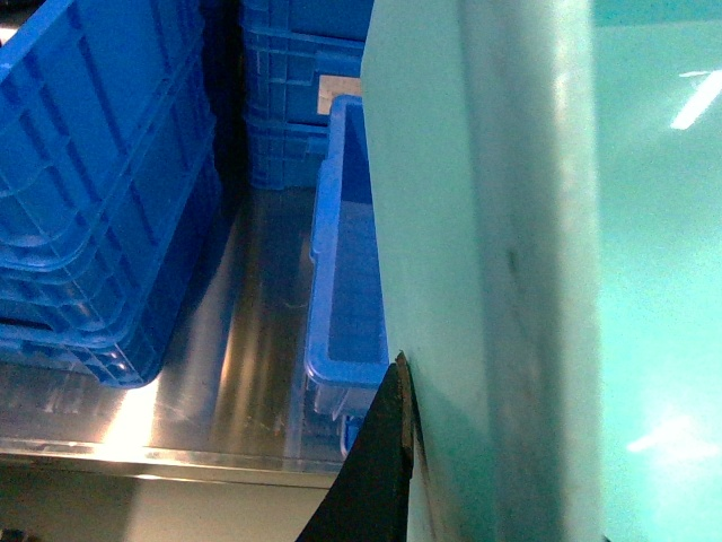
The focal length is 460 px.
From the camera's viewpoint, the closer of the spot at pixel (146, 210) and the spot at pixel (428, 491) is the spot at pixel (428, 491).
Looking through the camera, the spot at pixel (100, 302) is about 19 inches away.
The spot at pixel (137, 81) is farther from the camera than the spot at pixel (397, 368) by 14 inches.
In this image, the depth of the spot at pixel (548, 278) is roughly 2 inches.
